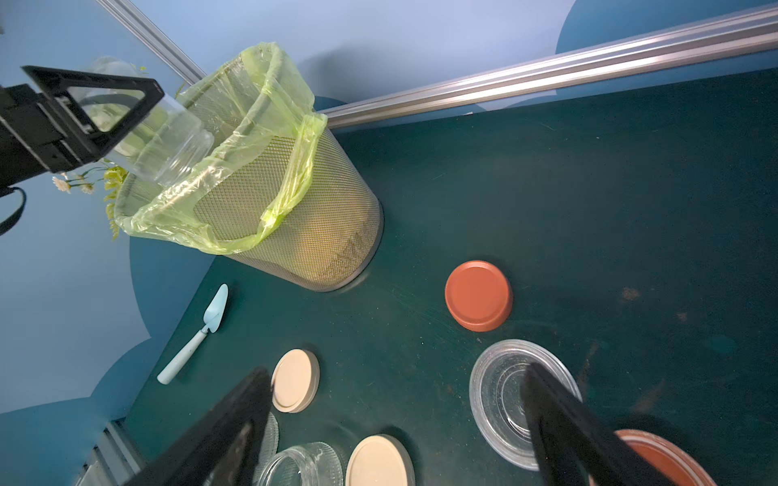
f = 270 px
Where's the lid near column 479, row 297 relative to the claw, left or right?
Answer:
For the lid near column 479, row 297, it's right.
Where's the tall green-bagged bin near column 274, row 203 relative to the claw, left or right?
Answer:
For the tall green-bagged bin near column 274, row 203, it's left.
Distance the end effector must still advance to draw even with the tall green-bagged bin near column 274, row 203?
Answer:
21.9 centimeters ahead.
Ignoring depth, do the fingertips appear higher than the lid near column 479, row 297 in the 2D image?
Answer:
No.
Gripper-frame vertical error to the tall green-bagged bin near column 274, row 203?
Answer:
You'd move 2.3 centimeters down.
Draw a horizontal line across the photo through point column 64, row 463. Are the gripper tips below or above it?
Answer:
In the photo, the gripper tips are above point column 64, row 463.
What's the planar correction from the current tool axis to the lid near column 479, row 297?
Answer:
Shift 11.3 centimeters right and 14.0 centimeters down.
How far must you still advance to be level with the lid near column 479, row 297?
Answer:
I'd say 21.3 centimeters.
